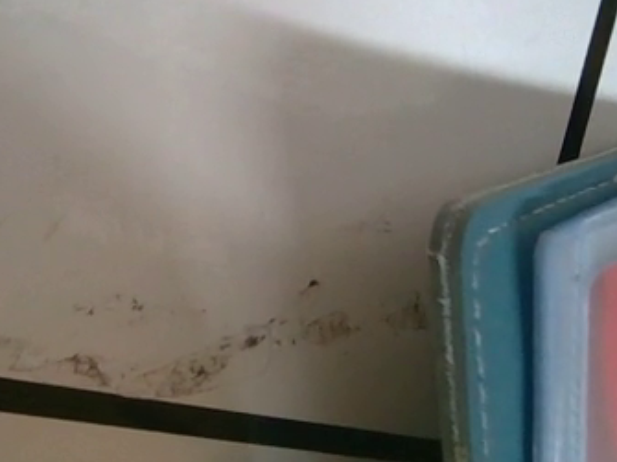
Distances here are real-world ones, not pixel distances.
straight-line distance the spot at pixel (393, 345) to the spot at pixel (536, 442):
29mm
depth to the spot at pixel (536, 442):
77mm
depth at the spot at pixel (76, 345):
81mm
